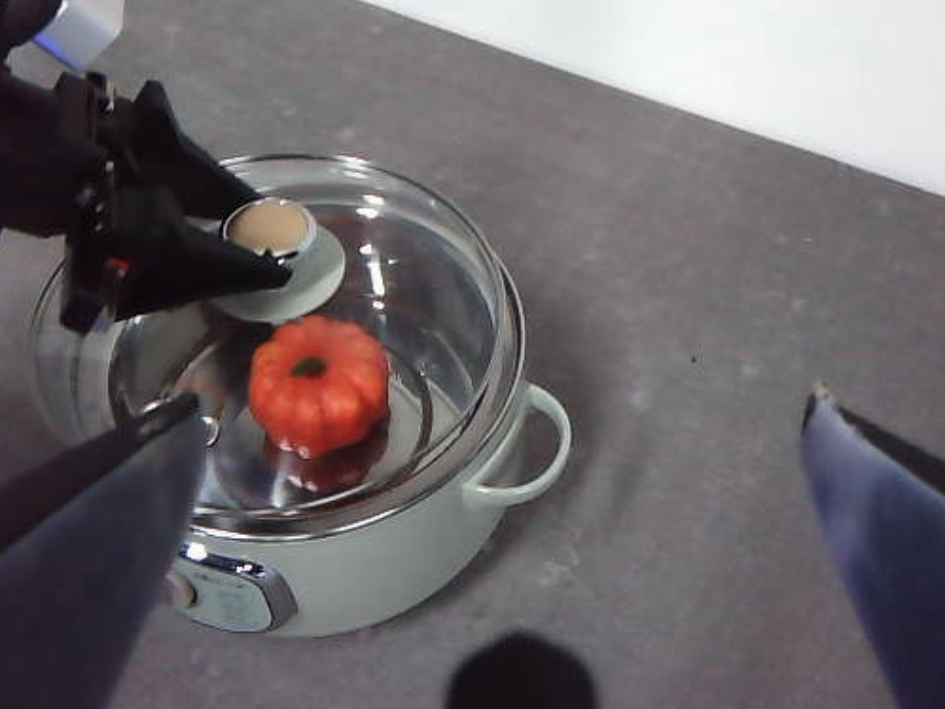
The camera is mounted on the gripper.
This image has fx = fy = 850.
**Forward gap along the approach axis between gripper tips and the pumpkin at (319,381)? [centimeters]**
29.8

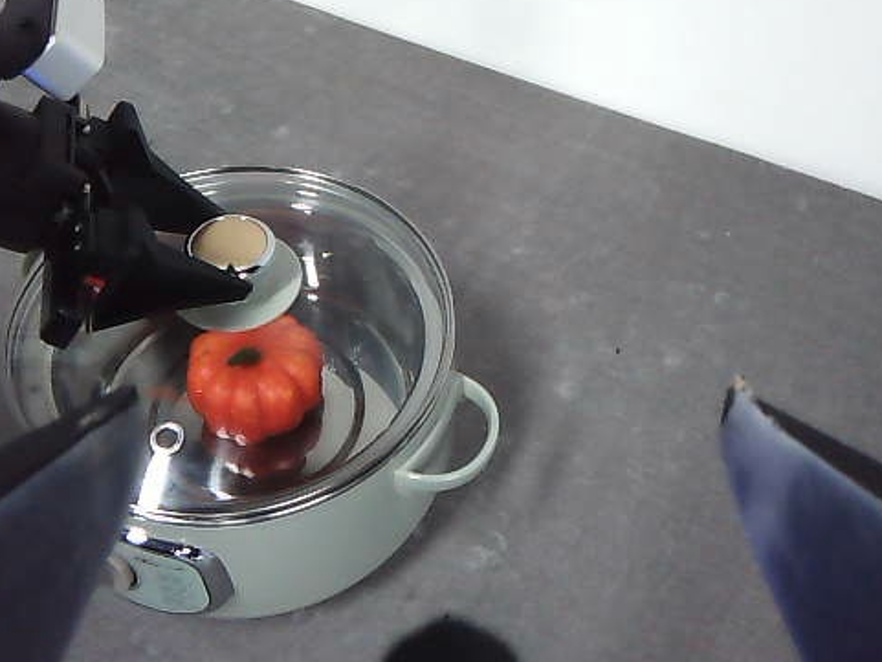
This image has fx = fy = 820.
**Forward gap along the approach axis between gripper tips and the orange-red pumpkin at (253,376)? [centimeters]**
29.7

